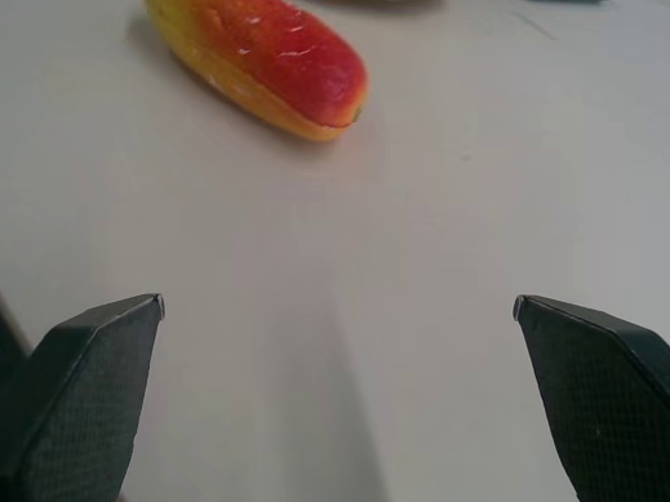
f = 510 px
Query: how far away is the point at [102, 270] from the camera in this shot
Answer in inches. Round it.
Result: I'd say 6 inches.
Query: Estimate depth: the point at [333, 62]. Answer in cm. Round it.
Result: Roughly 21 centimeters from the viewpoint.
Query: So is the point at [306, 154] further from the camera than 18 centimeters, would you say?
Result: Yes
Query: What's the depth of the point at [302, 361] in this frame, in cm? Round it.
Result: The depth is 16 centimeters.
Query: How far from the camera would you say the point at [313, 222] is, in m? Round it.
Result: The depth is 0.20 meters.
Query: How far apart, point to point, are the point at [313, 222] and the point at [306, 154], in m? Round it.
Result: The distance is about 0.04 meters.
